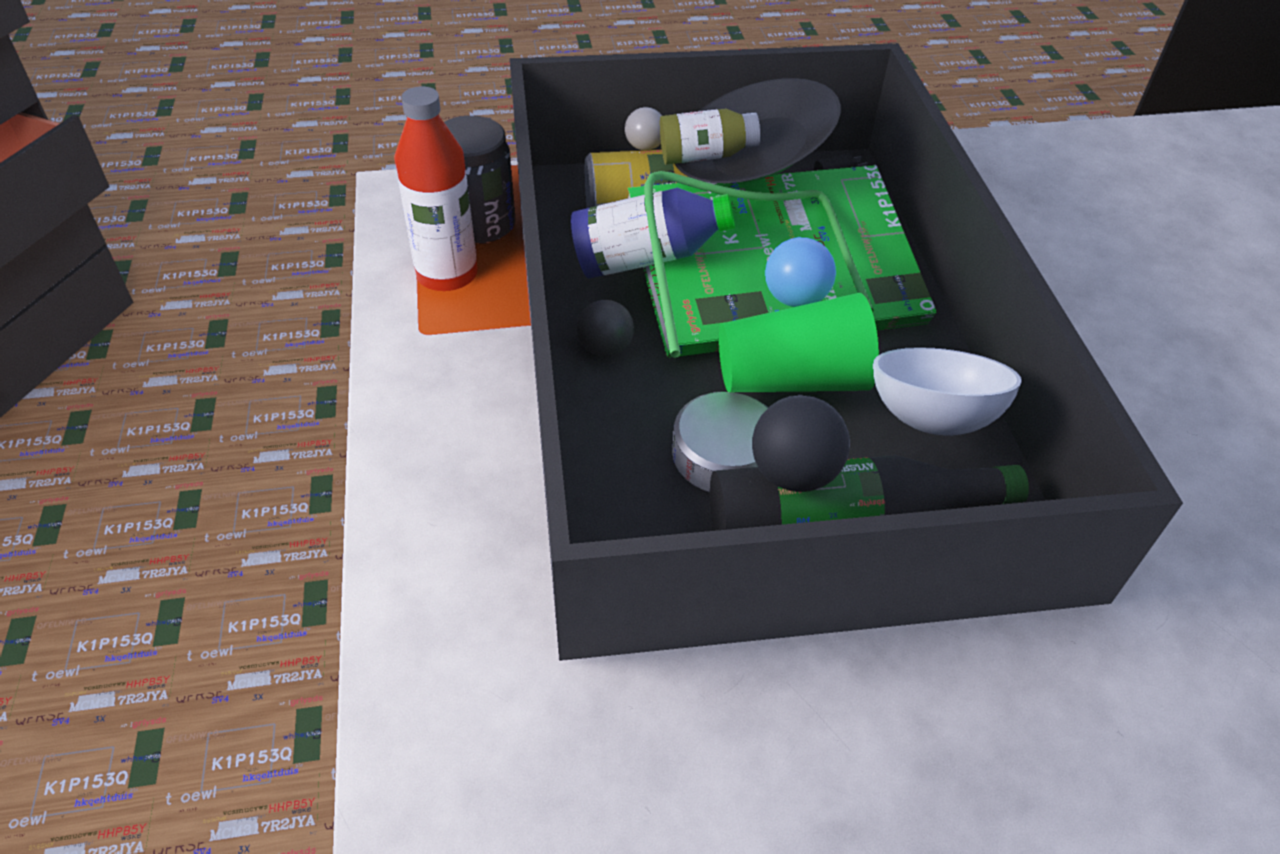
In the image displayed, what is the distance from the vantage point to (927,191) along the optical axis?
3.119 feet

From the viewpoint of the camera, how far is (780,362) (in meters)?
0.77

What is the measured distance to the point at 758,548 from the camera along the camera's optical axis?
602 millimetres

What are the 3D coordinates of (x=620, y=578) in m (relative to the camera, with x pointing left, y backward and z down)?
(0.012, -0.607, 0.093)

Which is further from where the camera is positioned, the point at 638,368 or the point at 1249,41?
the point at 1249,41

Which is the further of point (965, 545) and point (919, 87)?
point (919, 87)

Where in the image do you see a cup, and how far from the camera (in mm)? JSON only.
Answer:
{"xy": [802, 348], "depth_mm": 765}

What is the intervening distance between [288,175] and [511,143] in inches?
22.43

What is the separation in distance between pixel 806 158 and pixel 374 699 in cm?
73.5

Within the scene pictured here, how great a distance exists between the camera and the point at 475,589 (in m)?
0.71

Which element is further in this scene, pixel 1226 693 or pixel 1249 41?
pixel 1249 41

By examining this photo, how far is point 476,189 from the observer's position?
0.92 m

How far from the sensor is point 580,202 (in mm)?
1019

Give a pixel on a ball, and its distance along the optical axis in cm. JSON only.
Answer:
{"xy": [644, 128], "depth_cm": 93.9}

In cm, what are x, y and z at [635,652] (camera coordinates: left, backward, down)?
(0.3, -67.8, 15.5)

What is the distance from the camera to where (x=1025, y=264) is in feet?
2.57

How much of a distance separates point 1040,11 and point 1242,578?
2.99 metres

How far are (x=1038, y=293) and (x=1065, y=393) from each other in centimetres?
8.3

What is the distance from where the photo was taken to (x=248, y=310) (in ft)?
7.04
